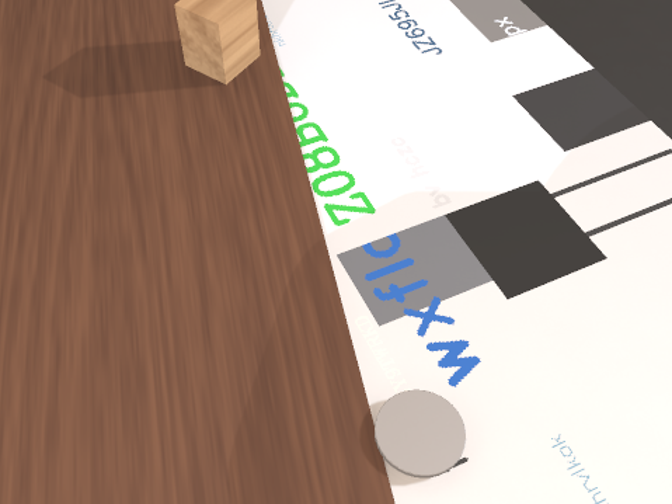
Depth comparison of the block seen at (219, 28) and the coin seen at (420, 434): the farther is the block.
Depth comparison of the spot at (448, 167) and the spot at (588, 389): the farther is the spot at (448, 167).
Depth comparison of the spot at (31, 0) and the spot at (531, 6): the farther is the spot at (531, 6).
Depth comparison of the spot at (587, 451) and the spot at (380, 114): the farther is the spot at (380, 114).
